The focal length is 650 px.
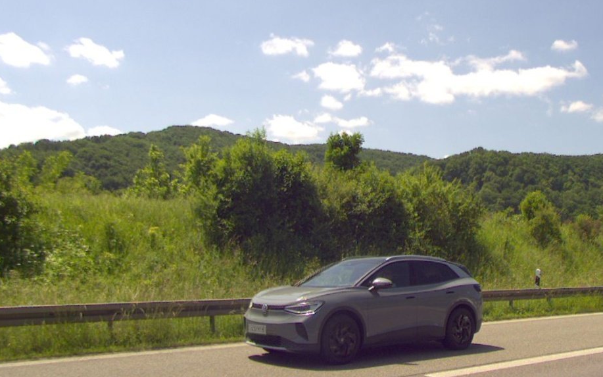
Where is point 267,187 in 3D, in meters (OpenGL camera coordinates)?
(-1.04, 0.00, -20.57)

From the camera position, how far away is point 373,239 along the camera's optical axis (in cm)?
2287

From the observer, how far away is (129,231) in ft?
62.4

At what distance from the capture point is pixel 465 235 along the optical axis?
26.6 meters

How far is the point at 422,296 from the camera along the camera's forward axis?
10574 mm

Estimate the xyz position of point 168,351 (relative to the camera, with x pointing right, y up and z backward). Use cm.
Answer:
(-219, -259, -1068)

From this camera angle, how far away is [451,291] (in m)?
11.0

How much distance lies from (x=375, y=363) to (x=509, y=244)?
64.3 feet

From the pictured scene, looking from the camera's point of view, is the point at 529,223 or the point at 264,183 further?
the point at 529,223

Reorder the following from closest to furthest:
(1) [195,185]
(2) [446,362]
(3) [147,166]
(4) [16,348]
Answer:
(2) [446,362]
(4) [16,348]
(1) [195,185]
(3) [147,166]

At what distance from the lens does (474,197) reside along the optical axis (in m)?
25.7

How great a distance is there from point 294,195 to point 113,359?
12.0 m

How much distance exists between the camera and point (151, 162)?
29.4 meters

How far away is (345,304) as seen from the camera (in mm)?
9524

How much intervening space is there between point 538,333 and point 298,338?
643 centimetres

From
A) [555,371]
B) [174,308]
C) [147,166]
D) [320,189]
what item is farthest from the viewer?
[147,166]

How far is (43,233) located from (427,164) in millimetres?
13954

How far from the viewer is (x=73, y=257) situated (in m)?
17.3

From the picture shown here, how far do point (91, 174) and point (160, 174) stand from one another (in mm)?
2954

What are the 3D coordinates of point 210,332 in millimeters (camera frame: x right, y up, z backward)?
(-1737, -2649, -12367)

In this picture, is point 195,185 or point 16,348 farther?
point 195,185

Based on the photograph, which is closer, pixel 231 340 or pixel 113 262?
pixel 231 340

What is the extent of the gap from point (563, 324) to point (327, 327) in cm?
868
